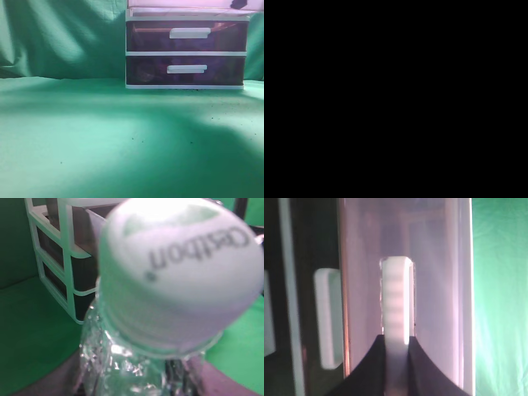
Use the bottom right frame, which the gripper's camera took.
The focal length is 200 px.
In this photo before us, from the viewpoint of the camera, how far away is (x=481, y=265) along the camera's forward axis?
38.7 cm

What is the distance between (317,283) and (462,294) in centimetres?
15.3

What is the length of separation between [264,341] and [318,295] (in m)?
0.079

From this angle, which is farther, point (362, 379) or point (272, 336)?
point (272, 336)

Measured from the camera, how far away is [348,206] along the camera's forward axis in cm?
21.4

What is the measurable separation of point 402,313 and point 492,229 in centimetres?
35.6

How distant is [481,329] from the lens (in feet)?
1.301

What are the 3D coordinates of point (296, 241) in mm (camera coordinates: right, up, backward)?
(-112, 62, -227)

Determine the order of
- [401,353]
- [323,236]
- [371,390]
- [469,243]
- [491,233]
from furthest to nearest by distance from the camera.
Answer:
[491,233], [323,236], [469,243], [401,353], [371,390]

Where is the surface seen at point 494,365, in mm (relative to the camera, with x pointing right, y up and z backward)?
(189, -132, -398)

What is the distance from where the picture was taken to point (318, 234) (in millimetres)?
222

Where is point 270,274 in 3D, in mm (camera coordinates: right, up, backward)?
(-145, 26, -237)

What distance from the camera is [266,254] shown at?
23.7 centimetres

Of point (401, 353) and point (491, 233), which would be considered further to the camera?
point (491, 233)

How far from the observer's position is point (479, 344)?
0.399 m

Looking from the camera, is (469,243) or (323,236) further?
(323,236)

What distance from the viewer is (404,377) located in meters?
0.097

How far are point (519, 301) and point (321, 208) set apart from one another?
0.366 m

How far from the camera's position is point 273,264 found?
0.772ft

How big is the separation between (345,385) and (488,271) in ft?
1.239

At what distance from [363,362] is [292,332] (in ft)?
0.593

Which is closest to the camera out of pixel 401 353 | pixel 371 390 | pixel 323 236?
pixel 371 390

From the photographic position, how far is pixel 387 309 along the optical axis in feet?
0.325
